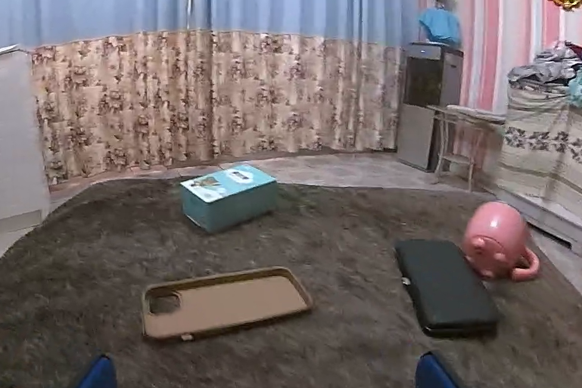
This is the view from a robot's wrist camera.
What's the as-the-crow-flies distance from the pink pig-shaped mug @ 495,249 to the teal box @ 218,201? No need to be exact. about 13 inches
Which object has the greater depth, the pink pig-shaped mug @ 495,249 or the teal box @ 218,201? the teal box
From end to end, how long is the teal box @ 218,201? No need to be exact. about 5 inches
